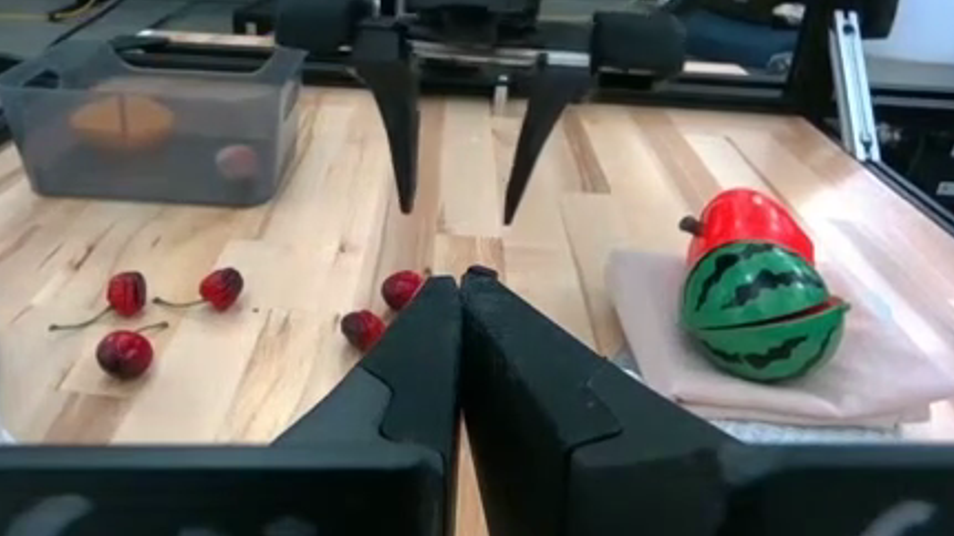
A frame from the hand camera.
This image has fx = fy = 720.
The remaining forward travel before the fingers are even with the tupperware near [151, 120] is 36.2cm.
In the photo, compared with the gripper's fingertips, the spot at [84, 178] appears higher.
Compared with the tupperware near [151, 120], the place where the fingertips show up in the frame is lower.
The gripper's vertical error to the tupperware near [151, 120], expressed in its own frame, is 7.0cm down.
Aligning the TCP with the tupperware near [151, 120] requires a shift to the left.
